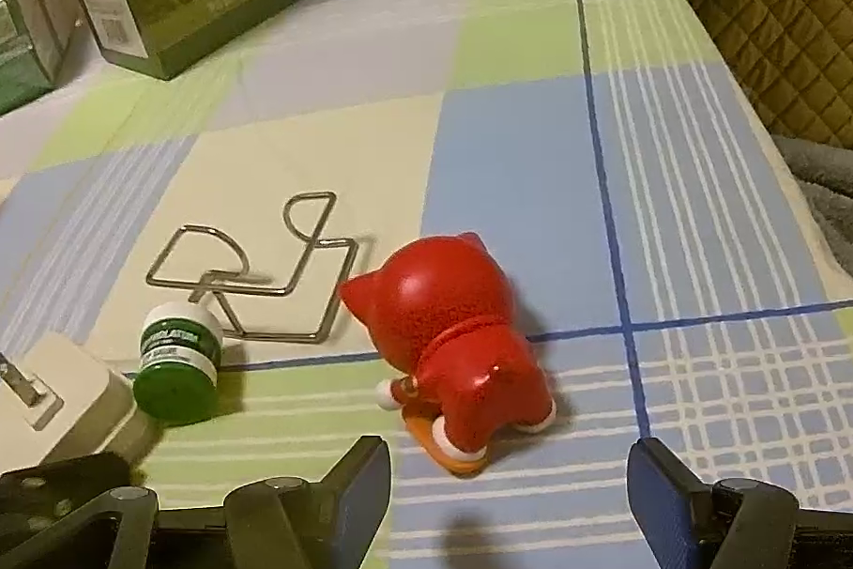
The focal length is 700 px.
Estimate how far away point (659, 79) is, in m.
0.349
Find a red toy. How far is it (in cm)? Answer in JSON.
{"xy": [464, 358], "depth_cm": 19.5}
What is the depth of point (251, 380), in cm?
24.0
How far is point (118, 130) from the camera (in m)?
0.399
